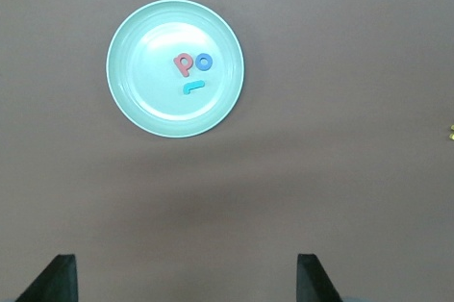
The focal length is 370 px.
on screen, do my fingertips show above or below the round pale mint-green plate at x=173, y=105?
The fingertips appear below the round pale mint-green plate at x=173, y=105 in the picture.
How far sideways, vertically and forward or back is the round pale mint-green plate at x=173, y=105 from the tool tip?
4.8 cm to the left, 5.2 cm up and 40.2 cm forward to get there.
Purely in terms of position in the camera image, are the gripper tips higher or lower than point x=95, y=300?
The gripper tips are higher in the camera image.
